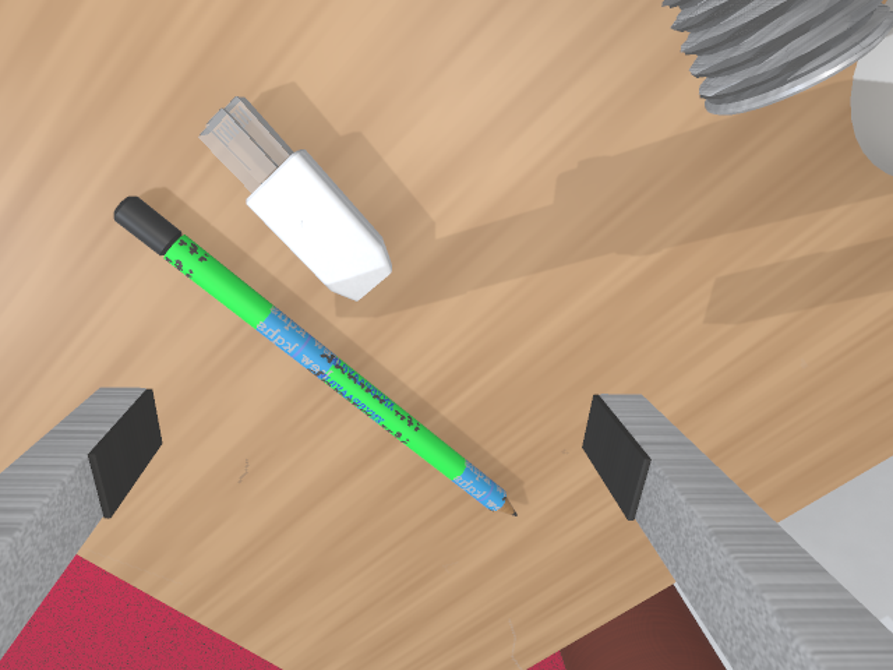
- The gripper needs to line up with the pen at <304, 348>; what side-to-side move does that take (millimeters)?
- 18 millimeters to the left.
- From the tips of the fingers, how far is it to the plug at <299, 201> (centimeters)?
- Around 4.8 centimeters.
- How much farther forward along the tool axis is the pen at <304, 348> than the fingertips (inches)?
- Around 1.2 inches.
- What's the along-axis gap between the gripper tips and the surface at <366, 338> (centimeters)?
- Around 3.8 centimeters.
